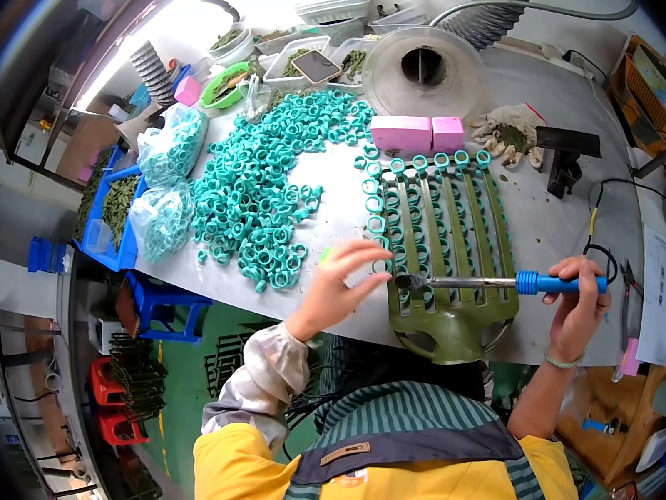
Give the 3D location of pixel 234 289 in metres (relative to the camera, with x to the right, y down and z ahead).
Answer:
(-0.213, 0.082, 0.520)

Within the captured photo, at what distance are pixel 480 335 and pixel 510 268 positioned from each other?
0.111m

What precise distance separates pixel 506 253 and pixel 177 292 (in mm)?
1470

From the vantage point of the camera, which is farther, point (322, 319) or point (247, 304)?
point (247, 304)

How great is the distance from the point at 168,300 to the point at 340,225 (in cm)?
130.4

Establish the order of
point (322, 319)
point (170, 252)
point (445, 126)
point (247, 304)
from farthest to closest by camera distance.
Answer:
1. point (170, 252)
2. point (247, 304)
3. point (445, 126)
4. point (322, 319)

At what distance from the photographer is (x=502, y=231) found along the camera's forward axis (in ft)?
1.101

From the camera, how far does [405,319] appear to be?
350 mm

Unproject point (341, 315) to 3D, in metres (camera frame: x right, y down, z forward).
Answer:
(0.011, 0.087, 0.331)

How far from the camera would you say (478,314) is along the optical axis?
1.033ft

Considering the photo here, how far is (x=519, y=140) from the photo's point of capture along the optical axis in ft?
1.265

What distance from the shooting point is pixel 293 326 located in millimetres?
327

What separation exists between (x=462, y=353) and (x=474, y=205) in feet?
0.751

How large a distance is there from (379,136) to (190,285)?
0.548 m

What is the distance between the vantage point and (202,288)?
554mm

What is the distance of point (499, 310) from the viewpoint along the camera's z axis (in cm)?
30.9

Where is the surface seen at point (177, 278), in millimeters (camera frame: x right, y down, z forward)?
(-414, 72, 589)

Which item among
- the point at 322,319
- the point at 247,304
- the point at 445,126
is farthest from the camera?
the point at 247,304

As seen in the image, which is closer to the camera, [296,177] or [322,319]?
[322,319]

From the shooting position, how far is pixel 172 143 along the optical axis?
1.771ft

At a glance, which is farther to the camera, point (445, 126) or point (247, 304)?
point (247, 304)

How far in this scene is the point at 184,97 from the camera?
2.425 ft

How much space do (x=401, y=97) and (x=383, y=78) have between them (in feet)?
0.180
